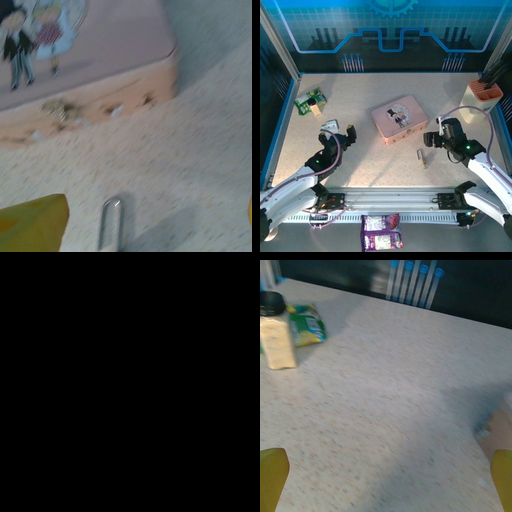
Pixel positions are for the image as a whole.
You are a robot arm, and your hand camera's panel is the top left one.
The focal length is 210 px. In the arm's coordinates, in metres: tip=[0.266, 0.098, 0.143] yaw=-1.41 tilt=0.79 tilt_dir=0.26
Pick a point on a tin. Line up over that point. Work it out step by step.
Tin: pixel (91, 47)
Where the gripper would land: (169, 200)
Gap right in the picture ≈ -0.063 m
Gap up in the picture ≈ 0.130 m
Picture right, in the arm's axes = (cos(yaw), sin(yaw)) = (cos(-1.41), sin(-1.41)) = (0.160, -0.987)
Picture up, in the arm's axes = (-sin(yaw), cos(yaw)) = (0.987, 0.160)
Move = gap right × picture right + gap up × picture up = -0.063 × (0.160, -0.987) + 0.130 × (0.987, 0.160) = (0.118, 0.083) m
Goal = tip + move = (0.266, 0.098) + (0.118, 0.083) = (0.384, 0.181) m
Length of the move = √(0.118² + 0.083²) = 0.144 m
Lined up before moving (within 0.02 m)? 0.144 ≥ 0.02, so no
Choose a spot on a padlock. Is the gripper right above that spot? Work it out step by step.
Padlock: pixel (110, 223)
Where the gripper would land: (169, 200)
Gap right in the picture ≈ -0.064 m
Gap up in the picture ≈ -0.023 m
Picture right, in the arm's axes = (cos(yaw), sin(yaw)) = (cos(-1.41), sin(-1.41)) = (0.160, -0.987)
Picture up, in the arm's axes = (-sin(yaw), cos(yaw)) = (0.987, 0.160)
Move = gap right × picture right + gap up × picture up = -0.064 × (0.160, -0.987) + (-0.023) × (0.987, 0.160) = (-0.033, 0.059) m
Goal = tip + move = (0.266, 0.098) + (-0.033, 0.059) = (0.233, 0.157) m
Length of the move = √((-0.033)² + 0.059²) = 0.068 m
Lined up (within 0.02 m)? 0.068 ≥ 0.02, so no
